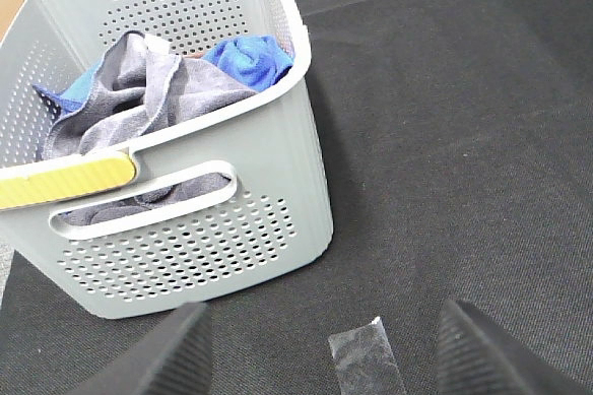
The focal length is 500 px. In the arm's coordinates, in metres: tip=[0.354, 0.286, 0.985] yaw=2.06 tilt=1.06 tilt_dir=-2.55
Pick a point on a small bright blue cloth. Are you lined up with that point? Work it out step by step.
Small bright blue cloth: pixel (250, 61)
Spot straight below the gripper: below the image
Gap right in the image: about -0.100 m
Gap up in the image: about 0.385 m
Image right, in the arm's axes = (cos(yaw), sin(yaw)) = (cos(2.06), sin(2.06)) = (-0.470, 0.883)
Image up, in the arm's axes = (-sin(yaw), cos(yaw)) = (-0.883, -0.470)
Move = gap right * image right + gap up * image up = -0.100 * (-0.470, 0.883) + 0.385 * (-0.883, -0.470) = (-0.293, -0.269) m
Goal = tip + move = (0.354, 0.286) + (-0.293, -0.269) = (0.061, 0.017) m
Length of the move = sqrt((-0.293)^2 + (-0.269)^2) = 0.398 m
Lined up (within 0.02 m)? 0.398 >= 0.02, so no
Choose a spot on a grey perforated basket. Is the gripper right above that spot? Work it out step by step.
Grey perforated basket: pixel (203, 247)
Spot straight below the gripper: below the image
Gap right in the image: about -0.120 m
Gap up in the image: about 0.168 m
Image right, in the arm's axes = (cos(yaw), sin(yaw)) = (cos(2.06), sin(2.06)) = (-0.470, 0.883)
Image up, in the arm's axes = (-sin(yaw), cos(yaw)) = (-0.883, -0.470)
Move = gap right * image right + gap up * image up = -0.120 * (-0.470, 0.883) + 0.168 * (-0.883, -0.470) = (-0.092, -0.185) m
Goal = tip + move = (0.354, 0.286) + (-0.092, -0.185) = (0.262, 0.101) m
Length of the move = sqrt((-0.092)^2 + (-0.185)^2) = 0.207 m
Lined up (within 0.02 m)? 0.207 >= 0.02, so no
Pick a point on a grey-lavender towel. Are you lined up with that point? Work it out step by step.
Grey-lavender towel: pixel (131, 90)
Spot straight below the gripper: below the image
Gap right in the image: about -0.200 m
Gap up in the image: about 0.326 m
Image right, in the arm's axes = (cos(yaw), sin(yaw)) = (cos(2.06), sin(2.06)) = (-0.470, 0.883)
Image up, in the arm's axes = (-sin(yaw), cos(yaw)) = (-0.883, -0.470)
Move = gap right * image right + gap up * image up = -0.200 * (-0.470, 0.883) + 0.326 * (-0.883, -0.470) = (-0.194, -0.330) m
Goal = tip + move = (0.354, 0.286) + (-0.194, -0.330) = (0.160, -0.044) m
Length of the move = sqrt((-0.194)^2 + (-0.330)^2) = 0.383 m
Lined up (within 0.02 m)? 0.383 >= 0.02, so no
